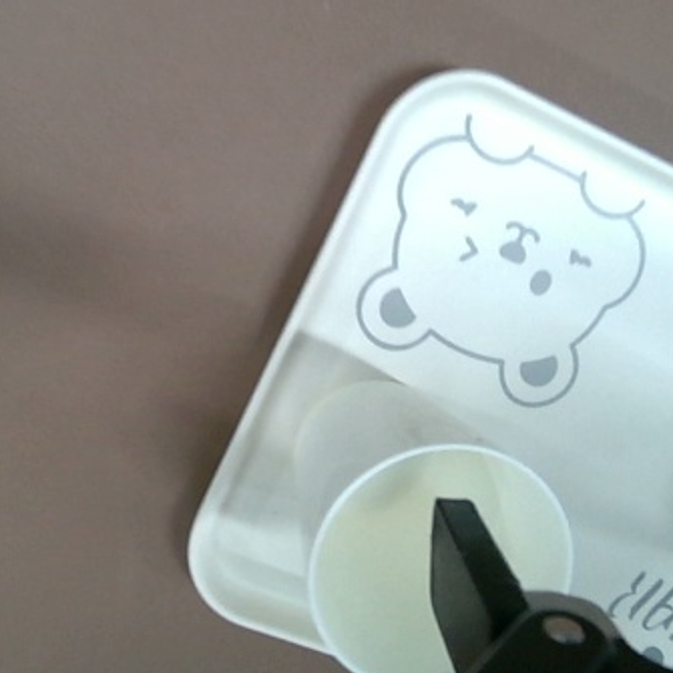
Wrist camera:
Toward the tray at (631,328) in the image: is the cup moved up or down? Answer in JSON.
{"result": "up"}
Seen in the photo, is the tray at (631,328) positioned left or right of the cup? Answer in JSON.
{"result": "right"}
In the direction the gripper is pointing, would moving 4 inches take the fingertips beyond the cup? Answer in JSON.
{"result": true}
